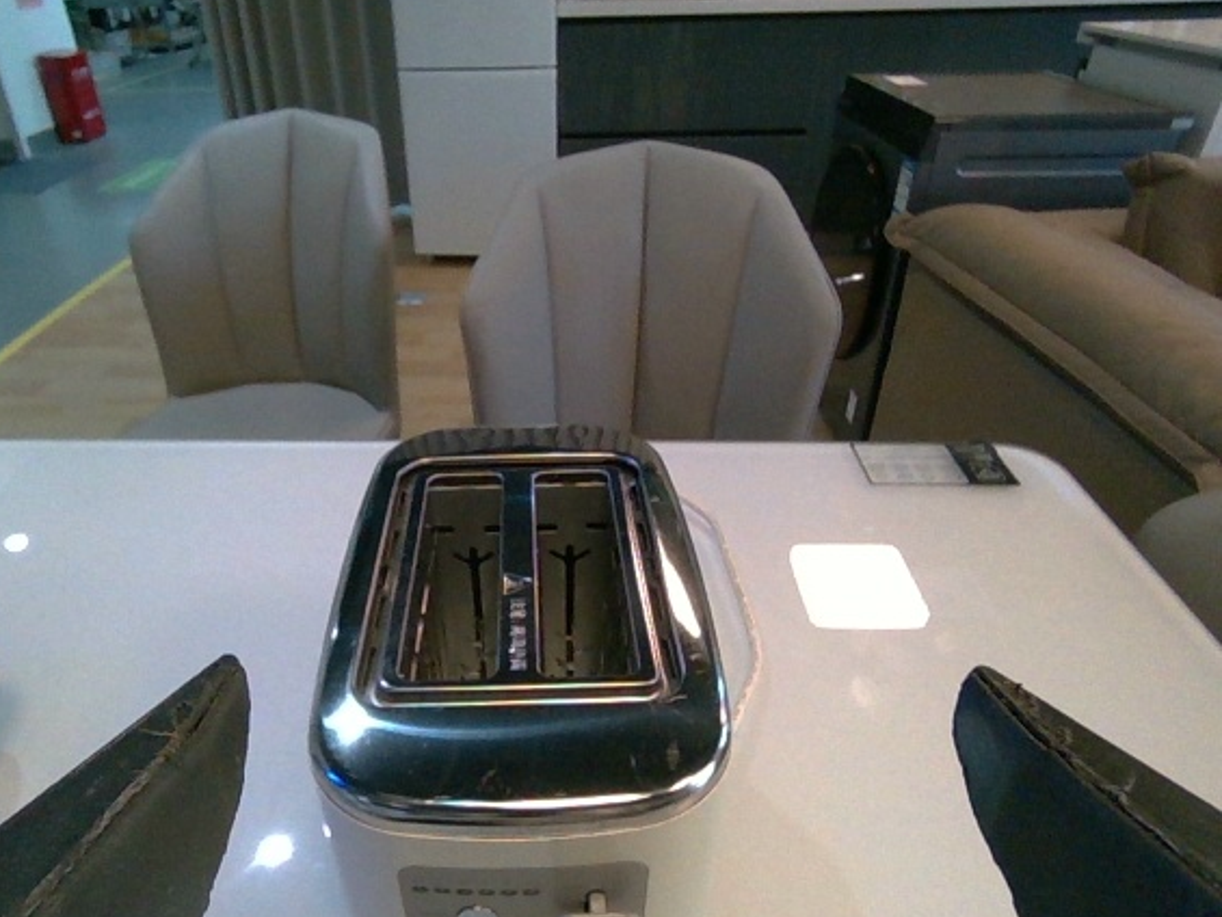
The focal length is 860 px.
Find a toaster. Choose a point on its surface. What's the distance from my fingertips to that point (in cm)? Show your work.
Where the fingertips would meet: at (597, 694), depth ~ 10.0 cm
Toaster: at (522, 727), depth ~ 29.5 cm
Ahead = object depth - fingertip depth = 29.5 - 10.0 = 19.5 cm
Right of the fingertips ~ -1.1 cm
Down from the fingertips ~ 5.5 cm
Straight-line distance = sqrt(ahead**2 + right**2 + down**2) = sqrt(19.5**2 + (-1.1)**2 + 5.5**2) = 20.3 cm
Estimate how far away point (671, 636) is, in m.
0.335
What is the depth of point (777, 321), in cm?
112.8
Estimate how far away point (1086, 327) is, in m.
1.244
